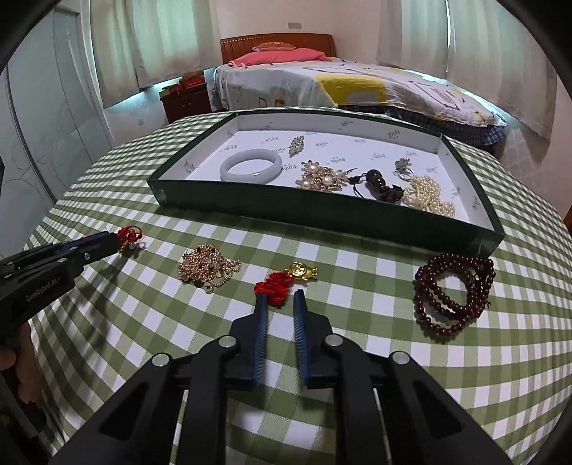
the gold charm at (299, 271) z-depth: 0.141 metres.
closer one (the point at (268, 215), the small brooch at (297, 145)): The point at (268, 215).
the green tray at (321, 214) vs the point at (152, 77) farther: The point at (152, 77).
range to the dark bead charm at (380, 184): 0.176 metres.
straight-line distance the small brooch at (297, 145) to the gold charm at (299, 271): 0.182 metres.
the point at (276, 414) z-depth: 0.087 metres.
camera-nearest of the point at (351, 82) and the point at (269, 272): The point at (269, 272).
